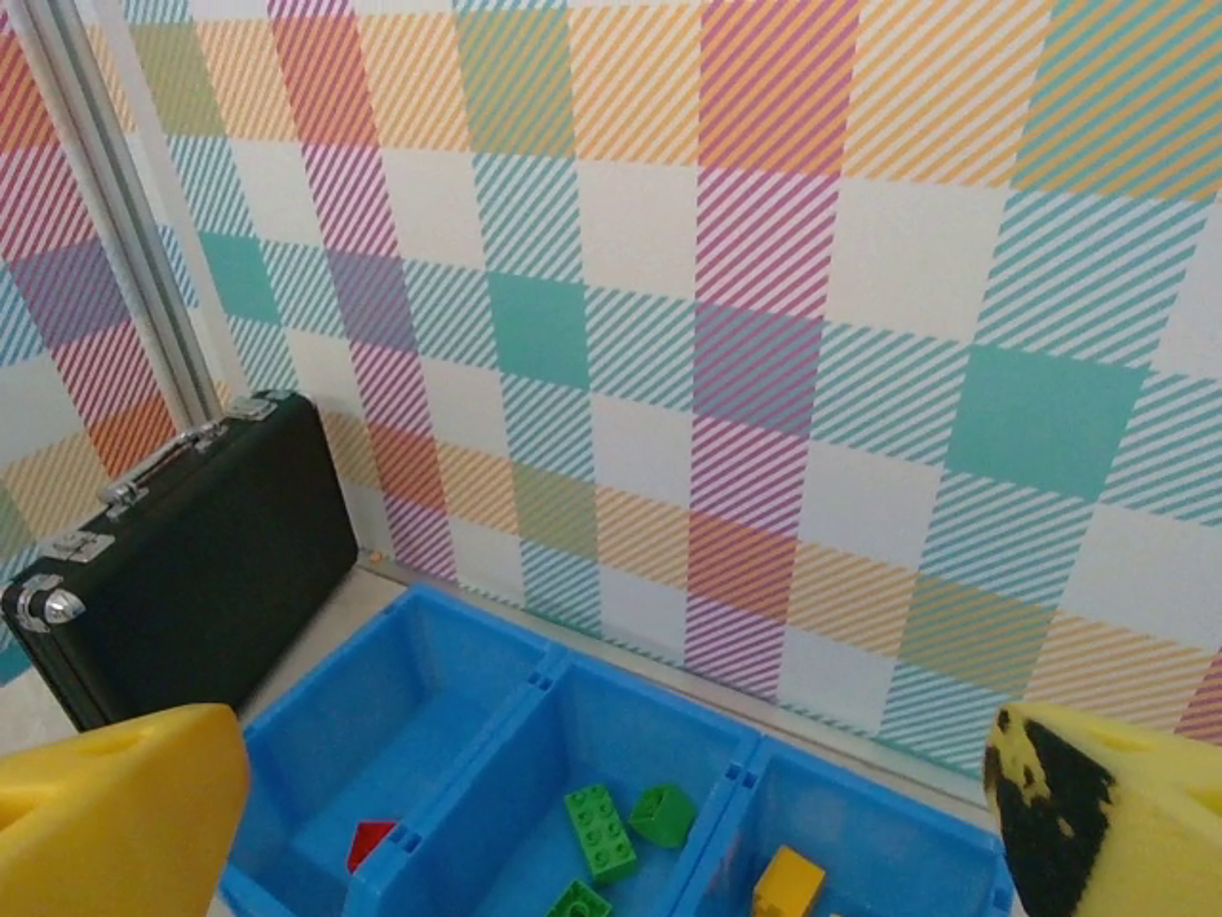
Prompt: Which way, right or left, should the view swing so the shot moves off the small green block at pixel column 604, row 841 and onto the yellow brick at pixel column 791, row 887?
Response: right

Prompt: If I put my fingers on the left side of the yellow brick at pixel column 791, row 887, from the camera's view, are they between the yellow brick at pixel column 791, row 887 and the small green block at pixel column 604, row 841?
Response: yes

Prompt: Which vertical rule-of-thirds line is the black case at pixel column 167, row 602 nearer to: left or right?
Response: left

